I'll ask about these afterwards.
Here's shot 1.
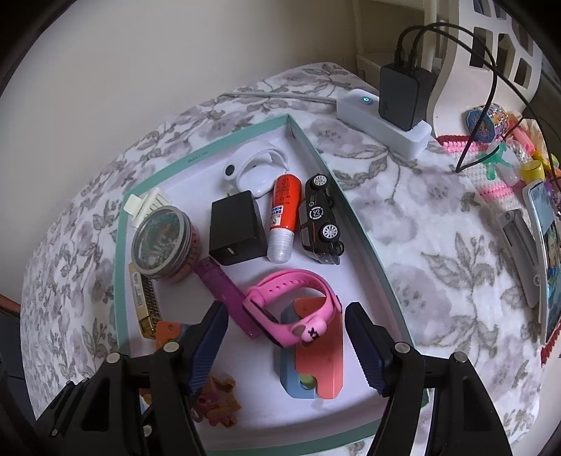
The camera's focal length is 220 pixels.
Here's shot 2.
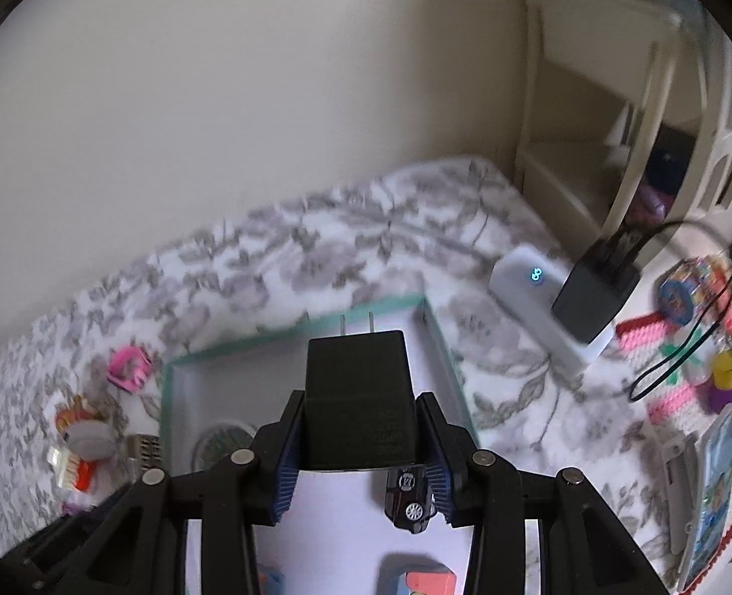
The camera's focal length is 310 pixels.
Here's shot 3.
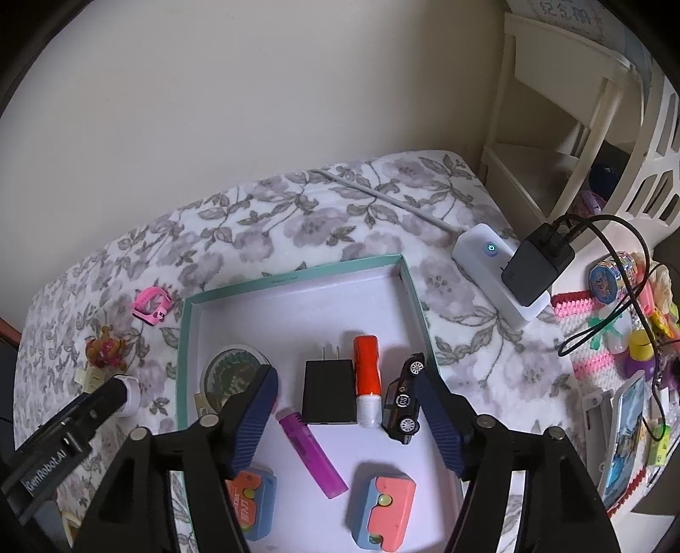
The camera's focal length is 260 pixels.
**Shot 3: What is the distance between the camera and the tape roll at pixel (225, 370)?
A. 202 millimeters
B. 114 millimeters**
A

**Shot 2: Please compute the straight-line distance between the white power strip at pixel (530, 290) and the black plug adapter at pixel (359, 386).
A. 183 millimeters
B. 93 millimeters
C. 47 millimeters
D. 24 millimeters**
A

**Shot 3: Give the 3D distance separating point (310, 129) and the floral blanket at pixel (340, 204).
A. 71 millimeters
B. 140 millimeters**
B

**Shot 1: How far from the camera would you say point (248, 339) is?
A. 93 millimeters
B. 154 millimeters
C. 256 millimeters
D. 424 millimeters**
B

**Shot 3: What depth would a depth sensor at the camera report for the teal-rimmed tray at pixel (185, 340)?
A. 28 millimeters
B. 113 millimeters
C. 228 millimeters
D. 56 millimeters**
C

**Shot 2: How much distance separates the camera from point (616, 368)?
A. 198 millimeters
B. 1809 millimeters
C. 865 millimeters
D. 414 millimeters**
A

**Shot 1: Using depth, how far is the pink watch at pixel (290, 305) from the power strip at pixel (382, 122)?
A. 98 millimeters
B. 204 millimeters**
B

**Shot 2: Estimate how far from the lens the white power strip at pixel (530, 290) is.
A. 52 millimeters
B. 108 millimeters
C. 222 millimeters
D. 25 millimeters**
C

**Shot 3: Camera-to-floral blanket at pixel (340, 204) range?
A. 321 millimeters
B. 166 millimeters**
A

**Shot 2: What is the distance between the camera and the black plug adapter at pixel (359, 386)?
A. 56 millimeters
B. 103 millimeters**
B

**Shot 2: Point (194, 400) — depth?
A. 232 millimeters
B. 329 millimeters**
A

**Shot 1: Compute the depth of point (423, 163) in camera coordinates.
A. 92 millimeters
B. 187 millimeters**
B

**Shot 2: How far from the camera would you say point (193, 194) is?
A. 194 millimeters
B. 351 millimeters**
B

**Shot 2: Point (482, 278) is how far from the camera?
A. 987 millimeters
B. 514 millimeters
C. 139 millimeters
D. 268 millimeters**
D

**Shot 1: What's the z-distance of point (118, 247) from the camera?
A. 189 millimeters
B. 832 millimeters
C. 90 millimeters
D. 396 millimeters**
A

